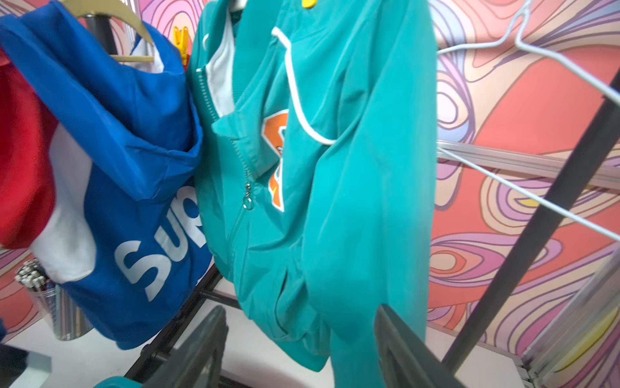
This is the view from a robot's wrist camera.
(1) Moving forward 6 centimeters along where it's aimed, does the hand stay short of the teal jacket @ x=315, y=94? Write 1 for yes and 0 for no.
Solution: 1
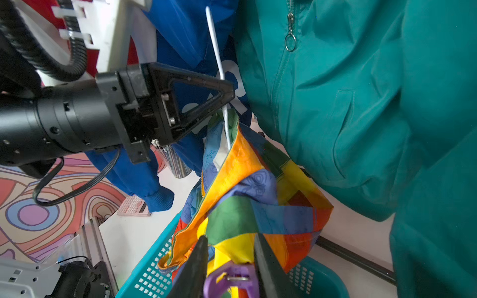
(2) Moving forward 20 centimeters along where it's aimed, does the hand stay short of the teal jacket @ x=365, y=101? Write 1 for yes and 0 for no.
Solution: 0
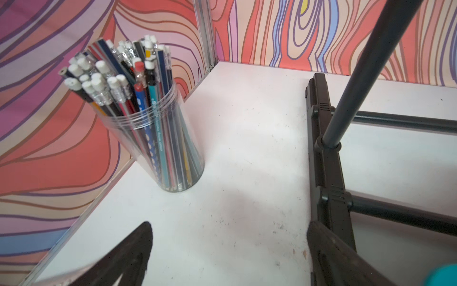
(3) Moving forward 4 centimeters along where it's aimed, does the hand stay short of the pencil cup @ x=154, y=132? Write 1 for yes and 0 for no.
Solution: 1
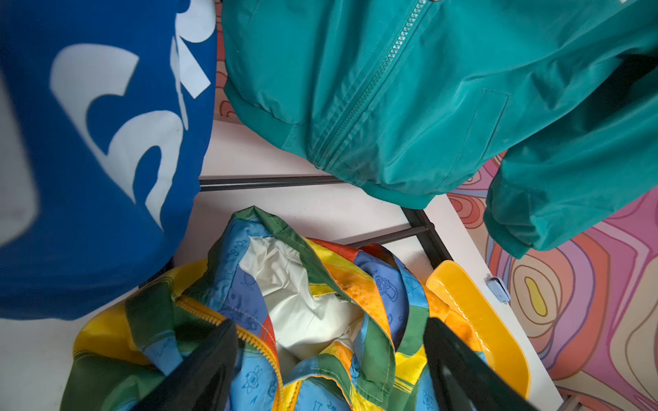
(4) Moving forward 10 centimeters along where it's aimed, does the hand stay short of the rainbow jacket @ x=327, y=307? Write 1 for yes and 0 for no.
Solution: 1
